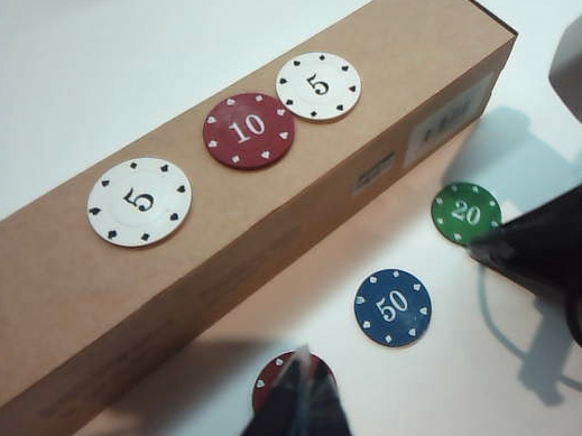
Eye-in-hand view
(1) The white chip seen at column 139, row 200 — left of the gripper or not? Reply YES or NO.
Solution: YES.
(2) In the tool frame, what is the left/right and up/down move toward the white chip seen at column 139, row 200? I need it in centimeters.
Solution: Left by 7.5 cm and down by 2.4 cm.
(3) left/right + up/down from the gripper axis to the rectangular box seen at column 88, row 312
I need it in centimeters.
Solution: Left by 8.5 cm and down by 4.8 cm.
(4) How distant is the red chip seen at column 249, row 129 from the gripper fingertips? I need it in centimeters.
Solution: 13.9 cm.
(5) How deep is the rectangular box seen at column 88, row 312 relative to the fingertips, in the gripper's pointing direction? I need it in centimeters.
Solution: 6.8 cm.
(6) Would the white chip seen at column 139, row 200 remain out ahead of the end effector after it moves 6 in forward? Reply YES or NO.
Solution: NO.
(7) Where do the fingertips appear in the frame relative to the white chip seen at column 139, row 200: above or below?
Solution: Below.
